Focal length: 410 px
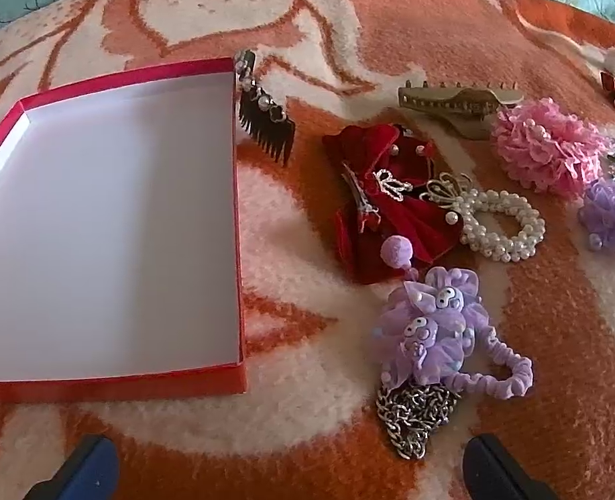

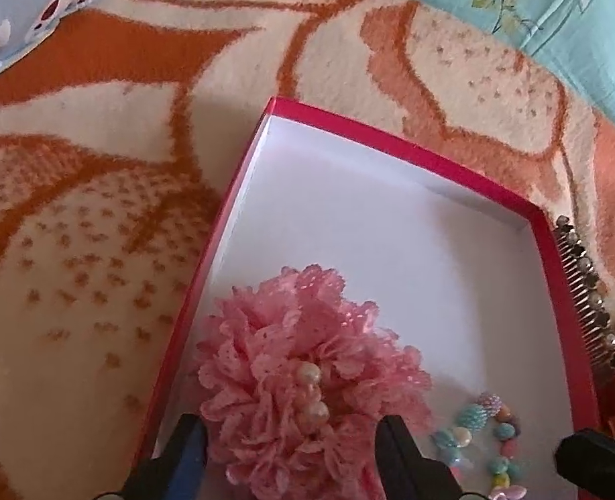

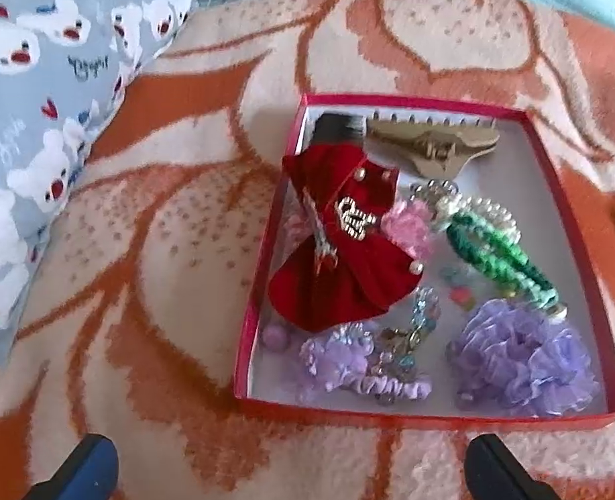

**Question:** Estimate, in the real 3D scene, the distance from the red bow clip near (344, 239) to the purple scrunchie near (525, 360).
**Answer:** 11.4 centimeters

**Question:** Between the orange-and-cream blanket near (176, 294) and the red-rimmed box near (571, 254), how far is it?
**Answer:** 27.0 centimeters

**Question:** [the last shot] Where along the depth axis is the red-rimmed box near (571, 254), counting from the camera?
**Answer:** 24.3 centimeters

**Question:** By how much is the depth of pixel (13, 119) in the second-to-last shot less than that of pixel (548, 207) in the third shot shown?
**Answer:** 6.9 centimeters

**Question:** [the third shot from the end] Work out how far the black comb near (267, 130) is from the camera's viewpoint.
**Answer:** 26.9 centimeters

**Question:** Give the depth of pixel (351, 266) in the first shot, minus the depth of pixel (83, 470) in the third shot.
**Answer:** 14.1 centimeters

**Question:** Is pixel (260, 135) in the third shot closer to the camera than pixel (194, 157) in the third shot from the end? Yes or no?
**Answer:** no

